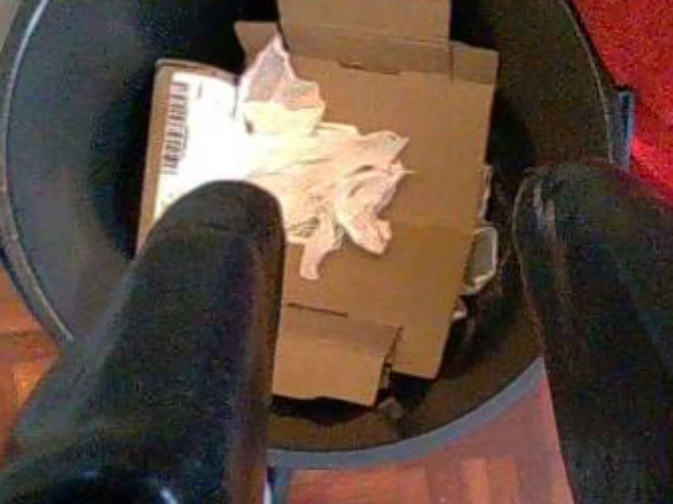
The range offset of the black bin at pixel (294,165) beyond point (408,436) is 5.4 inches.
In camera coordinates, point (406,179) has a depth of 21.5 inches.
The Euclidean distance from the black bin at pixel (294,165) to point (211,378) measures 19.7 inches.
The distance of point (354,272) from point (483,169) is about 4.3 inches.
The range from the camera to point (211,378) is 2.5 inches.
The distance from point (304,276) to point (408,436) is 6.4 inches.
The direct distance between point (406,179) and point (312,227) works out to 2.8 inches.
